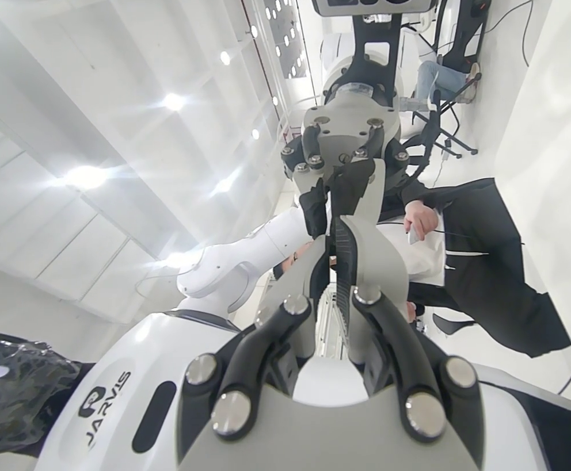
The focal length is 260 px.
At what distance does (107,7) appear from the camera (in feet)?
11.598

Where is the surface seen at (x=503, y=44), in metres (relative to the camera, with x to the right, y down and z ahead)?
(1.541, -1.354, 1.533)

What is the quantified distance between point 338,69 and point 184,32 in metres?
5.202

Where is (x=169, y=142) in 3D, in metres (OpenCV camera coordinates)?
(-1.633, -1.375, 4.138)

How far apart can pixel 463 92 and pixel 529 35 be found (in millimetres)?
836

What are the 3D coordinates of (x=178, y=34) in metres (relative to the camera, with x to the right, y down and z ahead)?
(-1.526, -3.016, 4.170)

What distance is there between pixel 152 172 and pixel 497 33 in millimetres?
4159

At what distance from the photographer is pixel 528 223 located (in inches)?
11.83

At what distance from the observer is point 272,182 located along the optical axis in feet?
19.411

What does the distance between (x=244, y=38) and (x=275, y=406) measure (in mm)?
6502

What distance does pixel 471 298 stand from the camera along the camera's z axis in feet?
2.470

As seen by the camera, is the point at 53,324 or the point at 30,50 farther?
the point at 53,324

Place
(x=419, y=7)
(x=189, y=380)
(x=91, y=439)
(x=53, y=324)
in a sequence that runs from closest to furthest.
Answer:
(x=189, y=380)
(x=419, y=7)
(x=91, y=439)
(x=53, y=324)

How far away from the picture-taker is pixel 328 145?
0.175m

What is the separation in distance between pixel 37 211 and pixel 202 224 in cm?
181.6

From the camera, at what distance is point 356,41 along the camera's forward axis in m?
0.185

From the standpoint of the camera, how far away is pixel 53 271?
11.321 ft

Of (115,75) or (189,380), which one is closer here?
(189,380)

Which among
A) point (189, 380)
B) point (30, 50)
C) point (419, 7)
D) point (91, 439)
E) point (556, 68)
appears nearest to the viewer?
point (189, 380)

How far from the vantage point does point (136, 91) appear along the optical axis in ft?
12.646

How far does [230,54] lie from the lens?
4.829 meters

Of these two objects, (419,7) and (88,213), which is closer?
(419,7)

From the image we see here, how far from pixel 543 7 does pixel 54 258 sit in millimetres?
4784
